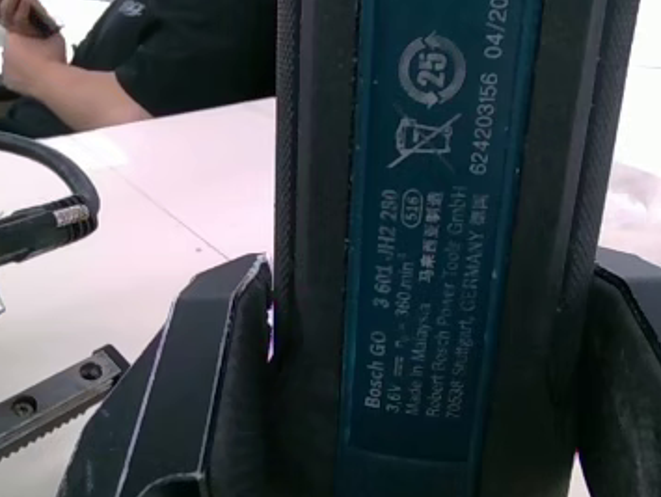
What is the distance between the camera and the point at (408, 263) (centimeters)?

approximately 6.9 centimeters

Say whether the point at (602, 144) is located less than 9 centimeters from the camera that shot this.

yep

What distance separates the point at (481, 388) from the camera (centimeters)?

approximately 7.3 centimeters

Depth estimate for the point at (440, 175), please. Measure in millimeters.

approximately 67 millimeters

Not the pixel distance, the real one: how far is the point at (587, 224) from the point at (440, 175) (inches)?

approximately 0.6 inches

